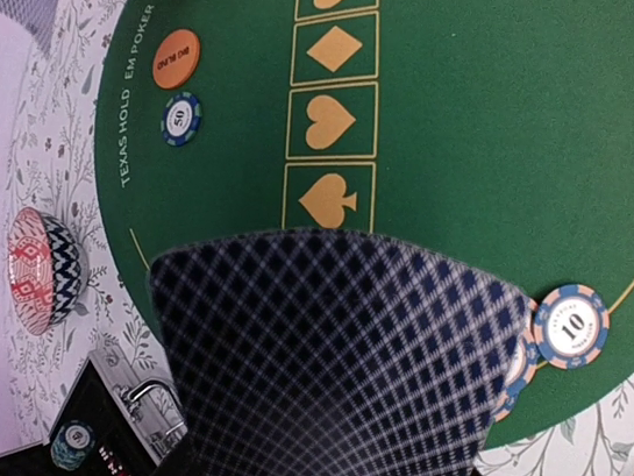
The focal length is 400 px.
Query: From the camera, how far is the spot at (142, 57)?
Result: 29.0 cm
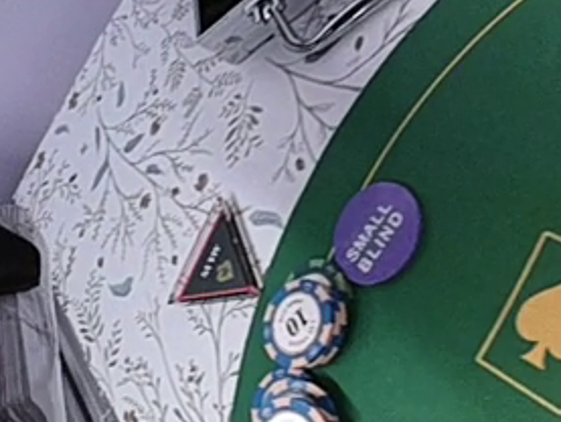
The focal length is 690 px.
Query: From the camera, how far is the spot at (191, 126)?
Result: 44.2 cm
